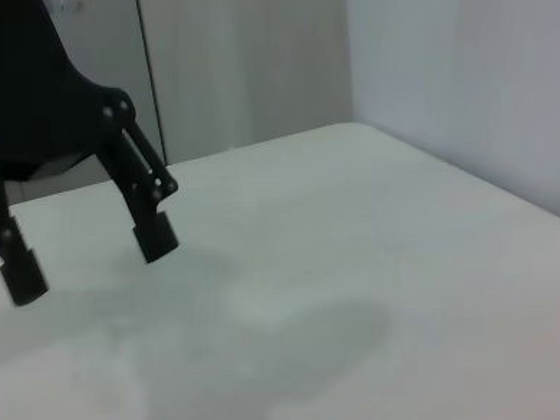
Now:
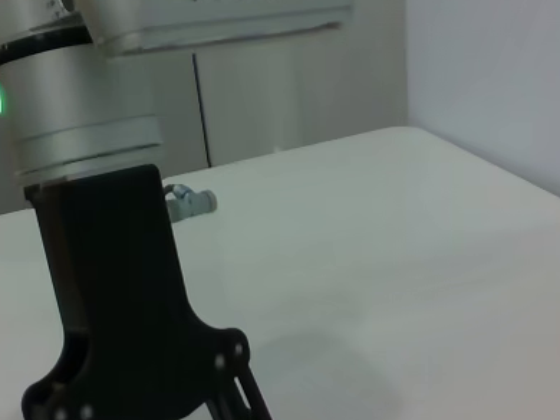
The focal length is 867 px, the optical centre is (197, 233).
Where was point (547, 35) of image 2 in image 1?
[480, 29]
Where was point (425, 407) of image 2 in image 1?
[366, 389]
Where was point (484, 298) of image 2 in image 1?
[423, 283]
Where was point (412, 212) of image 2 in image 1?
[356, 203]
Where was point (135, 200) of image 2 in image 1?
moved
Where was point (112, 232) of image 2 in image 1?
moved
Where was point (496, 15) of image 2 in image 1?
[431, 10]
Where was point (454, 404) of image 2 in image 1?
[393, 385]
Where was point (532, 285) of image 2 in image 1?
[468, 269]
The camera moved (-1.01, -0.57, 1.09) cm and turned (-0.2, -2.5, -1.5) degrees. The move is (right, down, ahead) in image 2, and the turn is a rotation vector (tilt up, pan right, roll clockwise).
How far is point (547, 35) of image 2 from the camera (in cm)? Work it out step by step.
In image 1: (480, 29)
Lens distortion: small
With the camera's turn undone = (480, 29) rotated by (0.2, 2.5, 1.5) degrees = (528, 31)
Shift in x = 528 − 547 = -19 px
Pixels from centre = 528 − 197 = 331 px
Depth = (focal length × move right − pixels from centre × move ahead) ÷ shift = (867 × (-1.01) − 331 × 1.09) ÷ (-19) = (-875.67 − 360.79) ÷ (-19) = -1236.46 ÷ (-19) = 65.1 cm
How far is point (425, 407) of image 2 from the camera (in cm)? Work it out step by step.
In image 1: (366, 389)
Lens distortion: small
With the camera's turn undone = (366, 389) rotated by (0.2, 2.5, 1.5) degrees = (401, 392)
Shift in x = 401 − 425 = -24 px
Pixels from centre = 401 − 197 = 204 px
Depth = (focal length × move right − pixels from centre × move ahead) ÷ shift = (867 × (-1.01) − 204 × 1.09) ÷ (-24) = (-875.67 − 222.36) ÷ (-24) = -1098.03 ÷ (-24) = 45.8 cm
